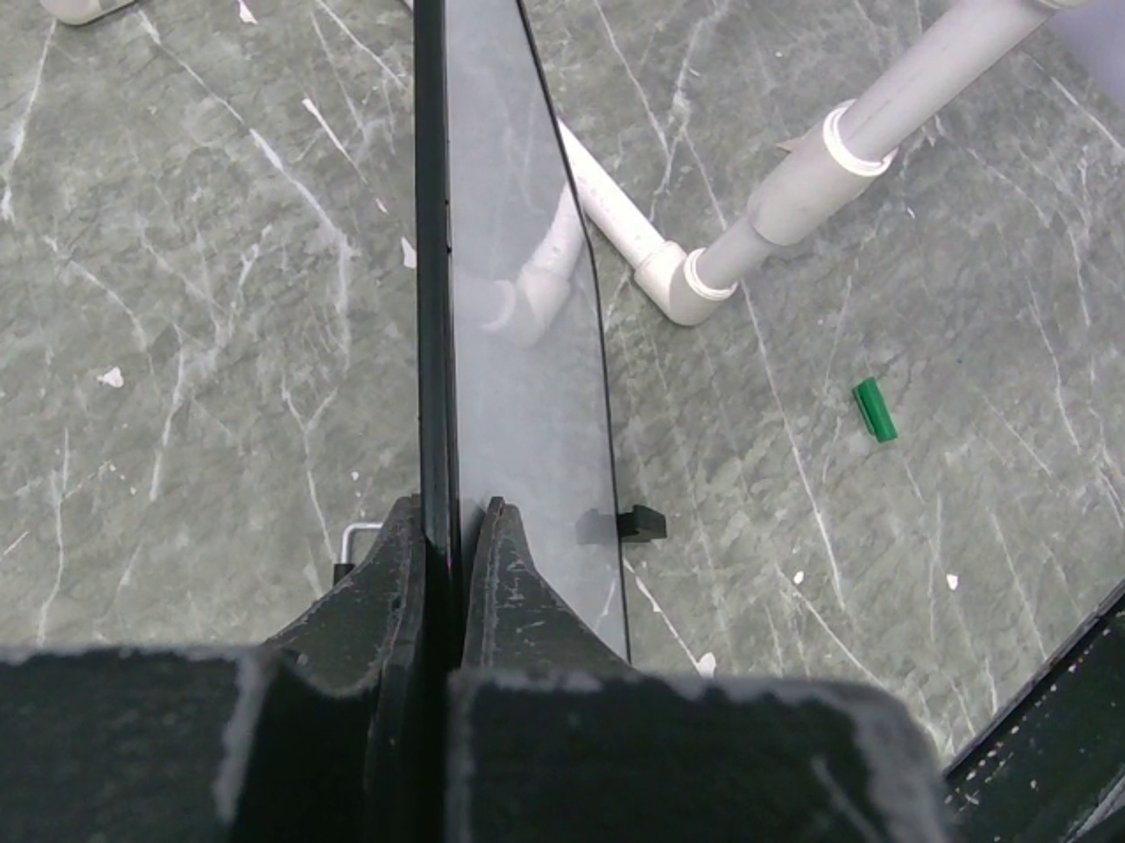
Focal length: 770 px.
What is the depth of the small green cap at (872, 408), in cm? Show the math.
Real size: about 4.0 cm
Edge pixels: (861, 382), (887, 440)
Size in the image = sqrt((887 - 861)^2 + (440 - 382)^2) = 64 px
Depth = focal length * real size / size in the image = 770 * 4.0 / 64 = 48.1 cm
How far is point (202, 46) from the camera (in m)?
0.47
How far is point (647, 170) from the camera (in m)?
0.51
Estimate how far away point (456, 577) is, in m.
0.10
